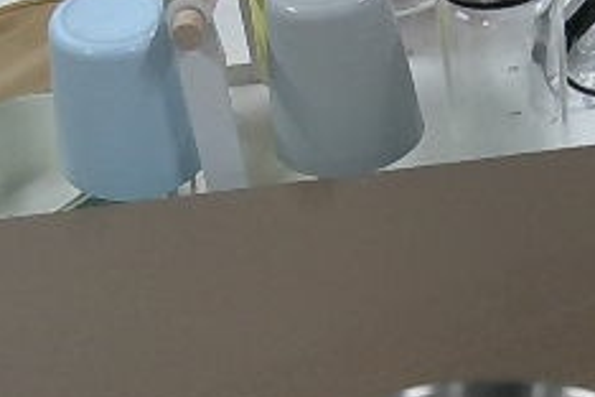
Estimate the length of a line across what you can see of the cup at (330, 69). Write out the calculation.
Real size ≈ 6.1 cm
Edges: (271, 81), (403, 55)
Size in pixels = √((403 - 271)² + (81 - 55)²) = 135 px
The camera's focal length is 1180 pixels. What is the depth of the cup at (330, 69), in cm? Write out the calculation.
Depth = focal length · real size / size in pixels = 1180 · 6.1 / 135 = 53.3 cm
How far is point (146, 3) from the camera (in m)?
0.536
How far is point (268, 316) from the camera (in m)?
0.455
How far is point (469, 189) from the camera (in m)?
0.500
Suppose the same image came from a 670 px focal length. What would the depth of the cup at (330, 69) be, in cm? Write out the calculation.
Depth = focal length · real size / size in pixels = 670 · 6.1 / 135 = 30.3 cm
